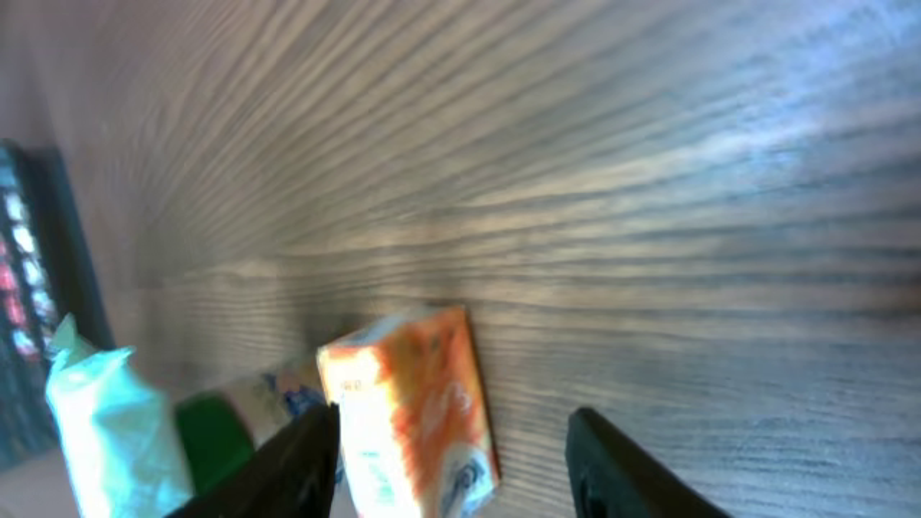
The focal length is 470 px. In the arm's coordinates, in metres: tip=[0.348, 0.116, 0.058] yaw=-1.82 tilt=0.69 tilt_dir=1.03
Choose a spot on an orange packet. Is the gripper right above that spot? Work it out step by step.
Orange packet: pixel (397, 369)
Spot straight below the gripper: (591, 327)
Error right in the picture ~ -0.043 m
Error up in the picture ~ -0.012 m
Picture right, in the arm's axes = (cos(yaw), sin(yaw)) = (cos(-1.82), sin(-1.82)) = (-0.247, -0.969)
Picture up, in the arm's axes = (-sin(yaw), cos(yaw)) = (0.969, -0.247)
Move = error right * picture right + error up * picture up = -0.043 * (-0.247, -0.969) + (-0.012) * (0.969, -0.247) = (-0.001, 0.045) m
New position = tip + move = (0.348, 0.116) + (-0.001, 0.045) = (0.347, 0.161) m
Distance to move = sqrt((-0.001)**2 + 0.045**2) = 0.045 m
Lined up (within 0.02 m)? 0.045 >= 0.02, so no
